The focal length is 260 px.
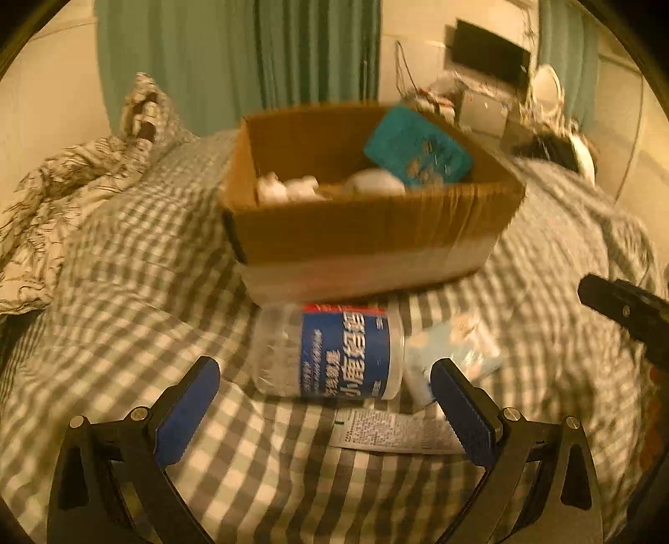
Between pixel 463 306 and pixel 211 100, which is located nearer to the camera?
pixel 463 306

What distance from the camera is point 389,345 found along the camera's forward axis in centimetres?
13.6

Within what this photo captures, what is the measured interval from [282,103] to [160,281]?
2.11 metres

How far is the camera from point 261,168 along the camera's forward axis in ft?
0.89

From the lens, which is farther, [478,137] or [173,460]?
[478,137]

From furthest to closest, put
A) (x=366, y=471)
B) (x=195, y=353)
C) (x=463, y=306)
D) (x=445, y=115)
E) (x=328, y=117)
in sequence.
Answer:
(x=445, y=115) → (x=328, y=117) → (x=463, y=306) → (x=195, y=353) → (x=366, y=471)

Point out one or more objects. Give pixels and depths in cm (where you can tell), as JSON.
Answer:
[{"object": "crumpled patterned duvet", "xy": [54, 197]}, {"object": "white tube", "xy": [397, 431], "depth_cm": 14.0}, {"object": "white toy", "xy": [281, 190], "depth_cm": 23.8}, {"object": "cardboard box", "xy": [368, 239], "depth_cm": 14.6}, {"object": "teal pack", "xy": [418, 147], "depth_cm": 20.7}, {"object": "blue label", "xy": [335, 352], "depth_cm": 13.5}]

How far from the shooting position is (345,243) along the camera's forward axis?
0.15 m

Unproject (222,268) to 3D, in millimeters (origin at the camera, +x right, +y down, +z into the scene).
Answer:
(-90, -16, 215)

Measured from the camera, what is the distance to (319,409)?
152mm

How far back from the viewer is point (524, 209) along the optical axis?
0.28 metres

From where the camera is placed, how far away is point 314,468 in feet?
0.41

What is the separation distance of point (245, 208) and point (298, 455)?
141 mm

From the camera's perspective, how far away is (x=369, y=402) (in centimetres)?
15.9

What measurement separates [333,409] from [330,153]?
10.48 inches

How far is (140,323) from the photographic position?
13.9cm

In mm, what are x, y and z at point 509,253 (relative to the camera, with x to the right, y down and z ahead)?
(199, -36, 224)

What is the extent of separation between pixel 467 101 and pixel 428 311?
1.82 m
